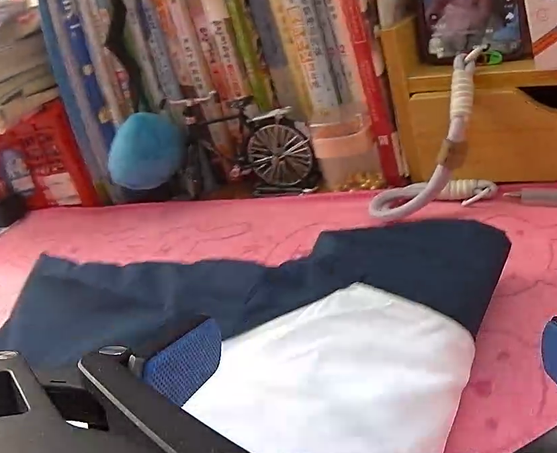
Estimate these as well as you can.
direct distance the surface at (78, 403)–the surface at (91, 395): 0.2 in
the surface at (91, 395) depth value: 3.3 in
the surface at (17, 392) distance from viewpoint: 3.2 in
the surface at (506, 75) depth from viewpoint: 11.8 in
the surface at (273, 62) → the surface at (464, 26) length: 7.3 in
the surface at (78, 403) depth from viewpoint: 3.4 in
